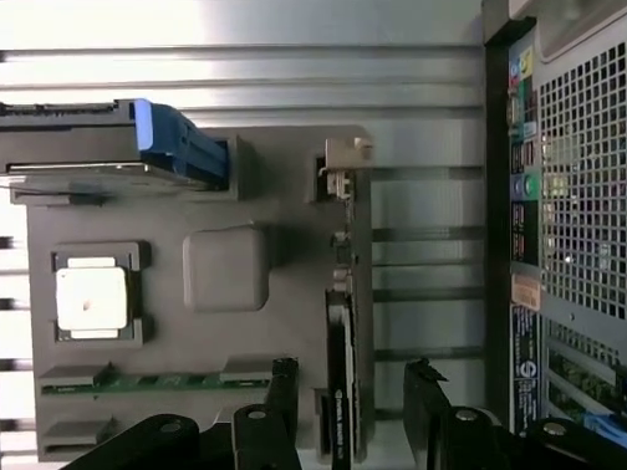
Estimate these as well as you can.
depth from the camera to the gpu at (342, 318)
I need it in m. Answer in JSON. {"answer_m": 0.240}
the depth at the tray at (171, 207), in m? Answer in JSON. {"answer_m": 0.312}
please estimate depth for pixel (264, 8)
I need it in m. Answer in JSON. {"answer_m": 0.313}
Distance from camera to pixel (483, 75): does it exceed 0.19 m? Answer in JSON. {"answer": true}
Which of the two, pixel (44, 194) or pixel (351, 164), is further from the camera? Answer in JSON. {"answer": "pixel (44, 194)"}
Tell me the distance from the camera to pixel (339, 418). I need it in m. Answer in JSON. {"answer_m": 0.244}
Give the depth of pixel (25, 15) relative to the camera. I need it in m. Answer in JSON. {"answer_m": 0.317}
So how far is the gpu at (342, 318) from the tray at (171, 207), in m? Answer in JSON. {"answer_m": 0.140}
